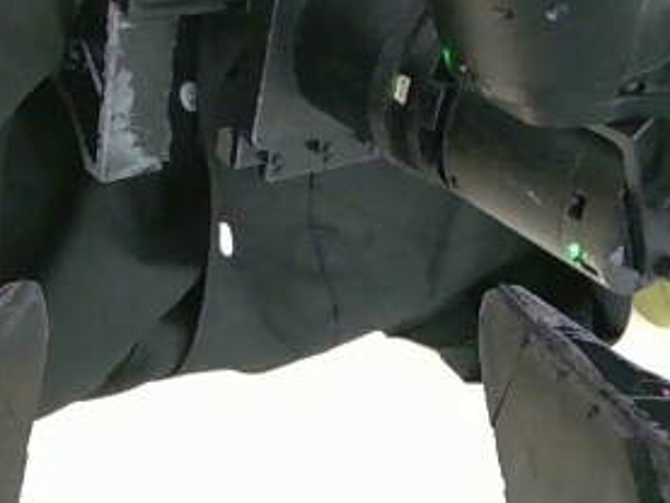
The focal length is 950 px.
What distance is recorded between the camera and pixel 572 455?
0.109 m

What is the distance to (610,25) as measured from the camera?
159 mm

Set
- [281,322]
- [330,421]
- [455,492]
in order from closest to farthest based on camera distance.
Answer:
1. [281,322]
2. [330,421]
3. [455,492]

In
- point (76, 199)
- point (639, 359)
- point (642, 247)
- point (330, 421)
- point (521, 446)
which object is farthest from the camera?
point (639, 359)

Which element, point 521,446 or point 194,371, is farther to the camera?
point 194,371

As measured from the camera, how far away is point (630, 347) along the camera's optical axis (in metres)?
0.531

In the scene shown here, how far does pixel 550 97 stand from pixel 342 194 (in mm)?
143

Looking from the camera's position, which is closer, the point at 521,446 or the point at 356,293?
the point at 521,446

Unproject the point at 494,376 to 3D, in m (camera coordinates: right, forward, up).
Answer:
(0.023, 0.143, -0.018)

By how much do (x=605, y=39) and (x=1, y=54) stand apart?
149 mm

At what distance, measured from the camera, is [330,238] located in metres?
0.315

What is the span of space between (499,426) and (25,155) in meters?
0.177

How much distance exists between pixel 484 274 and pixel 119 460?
0.482 ft

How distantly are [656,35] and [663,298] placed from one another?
37.9 cm

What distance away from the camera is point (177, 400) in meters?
0.346

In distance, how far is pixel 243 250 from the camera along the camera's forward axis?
0.301 metres

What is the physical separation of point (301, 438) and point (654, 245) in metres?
0.207

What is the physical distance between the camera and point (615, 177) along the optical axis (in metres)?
0.195

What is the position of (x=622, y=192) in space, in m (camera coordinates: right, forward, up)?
(0.058, 0.195, 0.012)

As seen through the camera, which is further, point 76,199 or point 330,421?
point 330,421

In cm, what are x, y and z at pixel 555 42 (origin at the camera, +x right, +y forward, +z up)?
(3.7, 16.3, 3.6)

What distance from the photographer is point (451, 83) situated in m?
0.222

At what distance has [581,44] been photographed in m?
0.163
